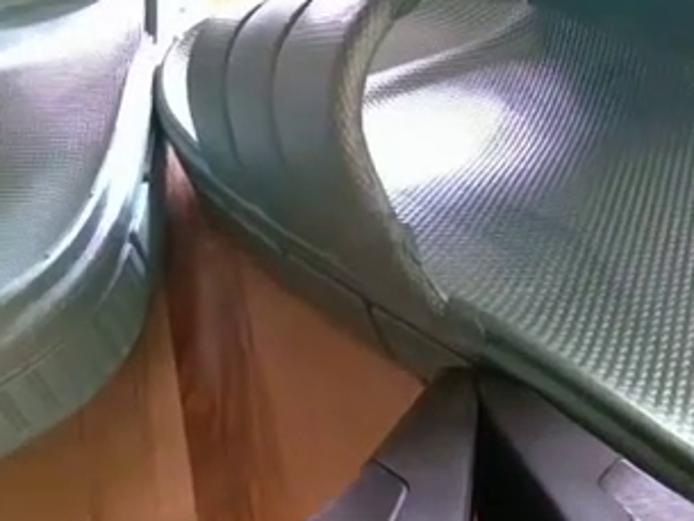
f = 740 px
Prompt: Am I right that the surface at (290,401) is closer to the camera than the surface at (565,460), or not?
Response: no

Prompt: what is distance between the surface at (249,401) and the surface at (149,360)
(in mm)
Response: I'd say 26mm.

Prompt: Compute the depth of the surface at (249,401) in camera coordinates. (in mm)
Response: Its depth is about 139mm.

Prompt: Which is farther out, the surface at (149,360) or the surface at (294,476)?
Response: That would be the surface at (149,360).

